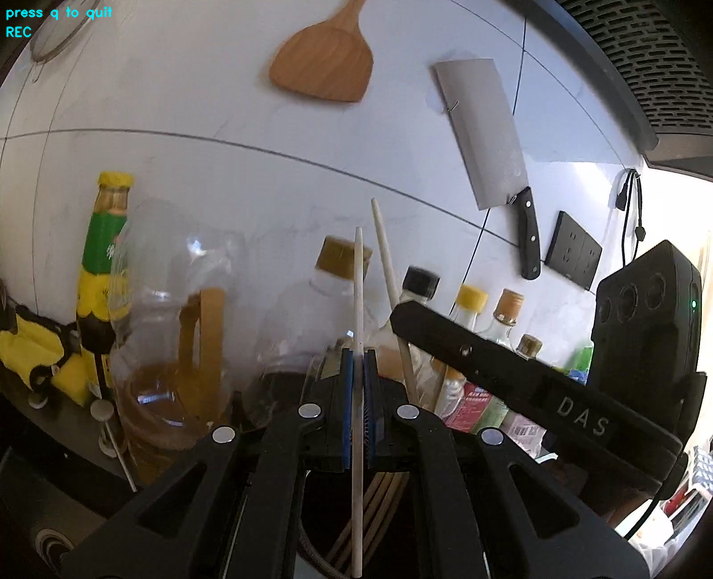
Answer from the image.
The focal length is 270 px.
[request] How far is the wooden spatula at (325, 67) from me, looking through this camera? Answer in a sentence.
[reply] The wooden spatula at (325, 67) appears at a camera distance of 19.7 cm.
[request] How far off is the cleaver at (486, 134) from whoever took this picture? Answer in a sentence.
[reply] The picture puts the cleaver at (486, 134) at a depth of 24.7 cm.
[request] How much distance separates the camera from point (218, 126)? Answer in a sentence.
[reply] The distance between the lens and point (218, 126) is 20.3 cm.
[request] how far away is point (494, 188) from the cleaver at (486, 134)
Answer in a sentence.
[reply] The estimated distance from point (494, 188) to the cleaver at (486, 134) is 6.5 cm.
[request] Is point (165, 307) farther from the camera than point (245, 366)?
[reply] no
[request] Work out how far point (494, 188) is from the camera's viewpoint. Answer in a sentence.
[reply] From the viewpoint of this photo, point (494, 188) is 27.4 cm away.
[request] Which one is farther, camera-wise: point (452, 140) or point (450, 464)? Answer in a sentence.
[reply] When point (452, 140) and point (450, 464) are compared by camera distance, the farther is point (452, 140).
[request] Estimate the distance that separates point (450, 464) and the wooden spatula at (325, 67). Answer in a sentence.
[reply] The 3D distance between point (450, 464) and the wooden spatula at (325, 67) comes to 29.6 cm.
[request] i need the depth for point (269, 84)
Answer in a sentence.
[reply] The z-distance from the camera to point (269, 84) is 20.0 cm.
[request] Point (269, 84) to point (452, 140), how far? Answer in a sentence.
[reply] The direct distance between point (269, 84) and point (452, 140) works out to 19.7 cm.
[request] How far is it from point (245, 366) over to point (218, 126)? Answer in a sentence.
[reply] The distance from point (245, 366) to point (218, 126) is 25.4 cm.
